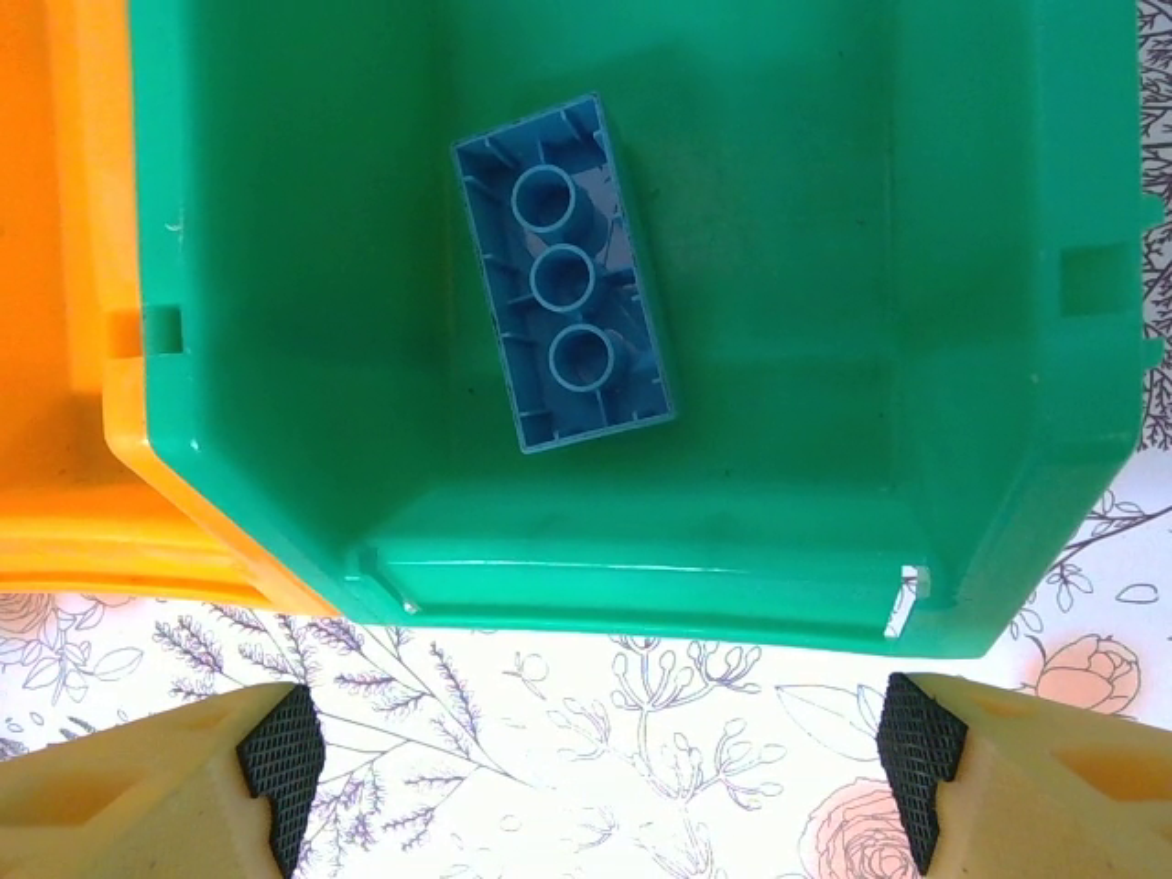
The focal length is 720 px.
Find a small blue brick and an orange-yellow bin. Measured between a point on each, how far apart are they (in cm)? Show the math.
Small blue brick: pixel (539, 178), depth ≈ 14.0 cm
Orange-yellow bin: pixel (86, 526), depth ≈ 15.3 cm
Offset across the image ≈ 12.1 cm
Depth offset = 15.3 - 14.0 = 1.3 cm
Total distance = √(offset across the image² + depth offset²) = √(12.1² + 1.3²) = 12.2 cm
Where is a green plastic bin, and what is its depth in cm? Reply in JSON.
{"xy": [885, 193], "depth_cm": 14.4}
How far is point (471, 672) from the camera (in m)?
0.179
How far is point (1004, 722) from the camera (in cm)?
7.3
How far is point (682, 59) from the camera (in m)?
0.153
